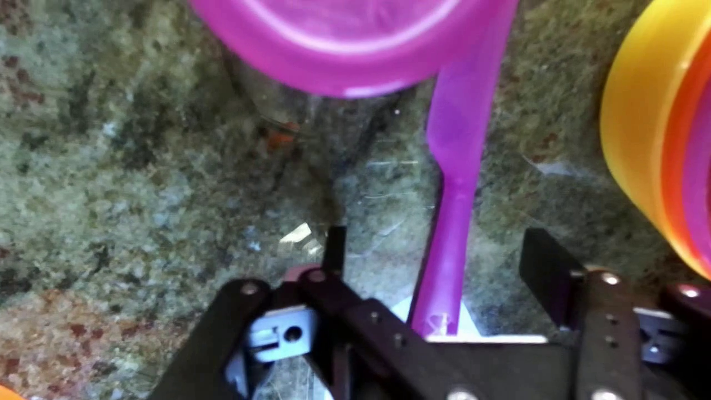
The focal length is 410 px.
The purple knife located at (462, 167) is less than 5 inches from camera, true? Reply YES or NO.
NO

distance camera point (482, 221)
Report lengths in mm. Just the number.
171

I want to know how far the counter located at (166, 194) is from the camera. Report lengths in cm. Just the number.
15.6

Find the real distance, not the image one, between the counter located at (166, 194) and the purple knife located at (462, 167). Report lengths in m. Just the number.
0.114

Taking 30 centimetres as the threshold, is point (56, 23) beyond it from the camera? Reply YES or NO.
NO

